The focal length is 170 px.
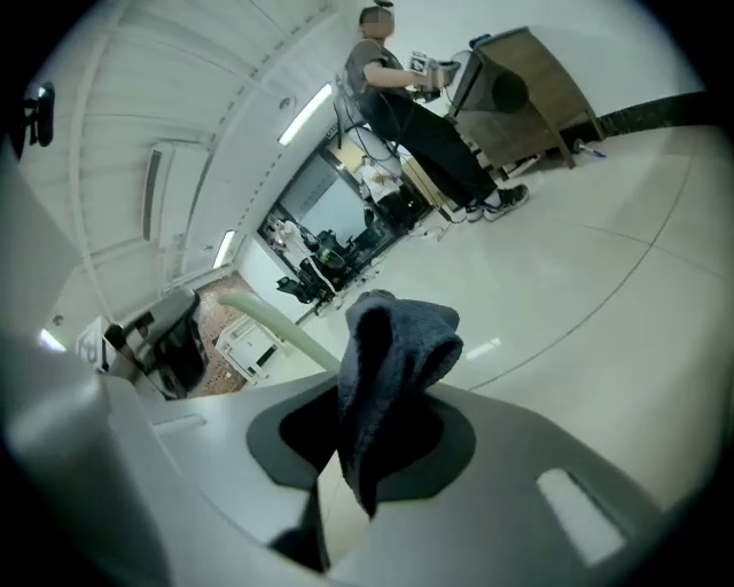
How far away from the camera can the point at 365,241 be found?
3572mm

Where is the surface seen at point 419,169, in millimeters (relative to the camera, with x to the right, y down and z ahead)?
(840, -1963, 2476)

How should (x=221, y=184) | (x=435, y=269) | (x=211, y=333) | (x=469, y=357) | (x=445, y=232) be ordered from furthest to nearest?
(x=211, y=333) → (x=221, y=184) → (x=445, y=232) → (x=435, y=269) → (x=469, y=357)

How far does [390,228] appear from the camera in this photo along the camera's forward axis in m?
3.308

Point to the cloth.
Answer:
(391,354)

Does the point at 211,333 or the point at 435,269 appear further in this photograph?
the point at 211,333

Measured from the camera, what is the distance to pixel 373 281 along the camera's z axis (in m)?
1.739

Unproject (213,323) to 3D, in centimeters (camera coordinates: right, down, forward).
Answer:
(-343.3, 80.4, 306.2)

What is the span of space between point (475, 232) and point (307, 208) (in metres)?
3.633

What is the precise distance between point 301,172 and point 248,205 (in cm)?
141.0

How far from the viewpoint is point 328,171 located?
10.166 ft

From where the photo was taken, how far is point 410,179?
282.4cm

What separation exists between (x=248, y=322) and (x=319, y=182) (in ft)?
9.848

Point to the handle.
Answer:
(275,330)

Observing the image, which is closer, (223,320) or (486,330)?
(486,330)

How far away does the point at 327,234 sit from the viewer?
121.30 inches

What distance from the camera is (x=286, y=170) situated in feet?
10.078

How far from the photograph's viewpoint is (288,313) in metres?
4.378

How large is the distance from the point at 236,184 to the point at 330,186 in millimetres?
1847
